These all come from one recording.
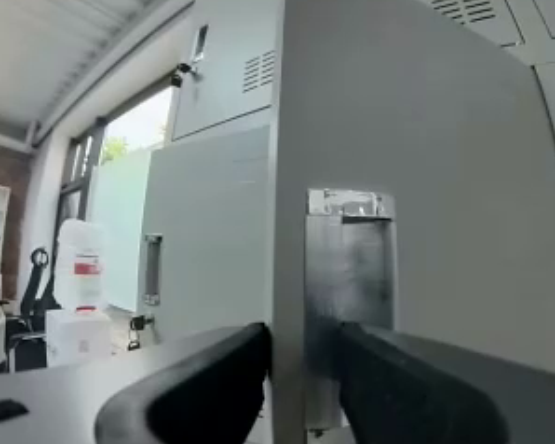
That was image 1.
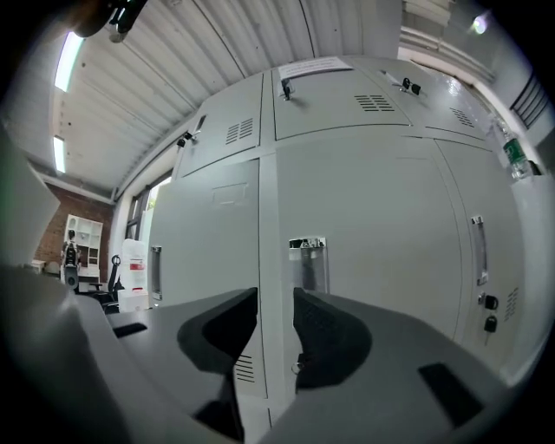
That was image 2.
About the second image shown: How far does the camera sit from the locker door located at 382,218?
Approx. 0.132 m
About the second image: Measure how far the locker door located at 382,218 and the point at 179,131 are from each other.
Approx. 2.115 m
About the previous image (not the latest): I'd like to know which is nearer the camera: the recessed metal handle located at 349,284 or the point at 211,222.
The recessed metal handle located at 349,284
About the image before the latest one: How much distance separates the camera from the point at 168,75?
Approx. 2.028 m
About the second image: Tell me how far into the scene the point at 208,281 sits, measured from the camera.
Approx. 0.180 m
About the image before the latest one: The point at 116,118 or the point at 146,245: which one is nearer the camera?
The point at 146,245
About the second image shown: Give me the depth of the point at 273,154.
Approx. 0.202 m
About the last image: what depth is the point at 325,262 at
Approx. 0.142 m
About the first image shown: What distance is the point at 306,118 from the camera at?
Approx. 0.113 m
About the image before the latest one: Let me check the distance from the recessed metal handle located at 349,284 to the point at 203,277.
Approx. 0.305 m
